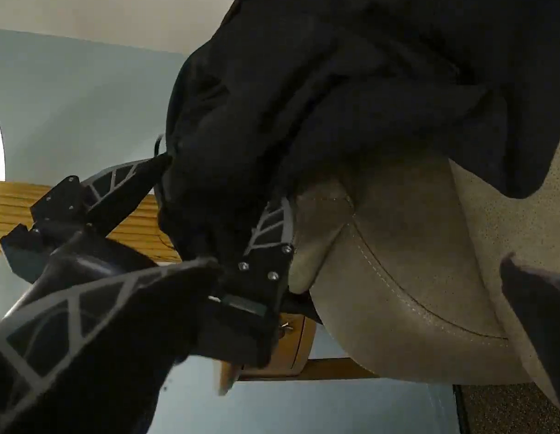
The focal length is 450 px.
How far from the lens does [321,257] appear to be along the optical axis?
1.205ft

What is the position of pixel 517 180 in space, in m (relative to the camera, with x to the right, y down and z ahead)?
(0.141, -0.019, 0.250)

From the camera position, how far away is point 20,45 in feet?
4.664

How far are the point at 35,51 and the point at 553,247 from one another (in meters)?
1.618

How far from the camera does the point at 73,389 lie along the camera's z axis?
0.253 ft

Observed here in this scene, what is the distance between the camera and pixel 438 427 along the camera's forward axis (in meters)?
1.117

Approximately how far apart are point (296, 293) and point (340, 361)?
413 mm

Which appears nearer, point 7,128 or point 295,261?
point 295,261

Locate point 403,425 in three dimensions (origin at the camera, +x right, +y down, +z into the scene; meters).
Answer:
(0.294, 0.520, 1.107)

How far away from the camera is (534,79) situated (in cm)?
21.6

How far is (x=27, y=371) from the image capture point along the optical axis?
0.241 feet

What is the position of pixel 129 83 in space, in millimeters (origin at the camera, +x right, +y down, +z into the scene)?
(-485, -416, 1428)

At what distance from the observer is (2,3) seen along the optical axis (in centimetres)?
134.3

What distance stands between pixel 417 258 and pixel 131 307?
25.6cm

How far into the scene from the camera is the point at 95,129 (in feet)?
4.378

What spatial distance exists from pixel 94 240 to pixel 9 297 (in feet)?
3.455

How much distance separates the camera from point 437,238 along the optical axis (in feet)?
1.052

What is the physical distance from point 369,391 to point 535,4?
3.555 feet

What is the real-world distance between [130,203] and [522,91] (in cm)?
24.7

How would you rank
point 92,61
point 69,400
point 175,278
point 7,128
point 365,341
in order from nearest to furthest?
point 69,400, point 175,278, point 365,341, point 7,128, point 92,61

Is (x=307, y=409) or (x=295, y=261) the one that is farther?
(x=307, y=409)

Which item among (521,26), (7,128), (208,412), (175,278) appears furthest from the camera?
(7,128)

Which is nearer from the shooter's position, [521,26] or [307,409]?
[521,26]
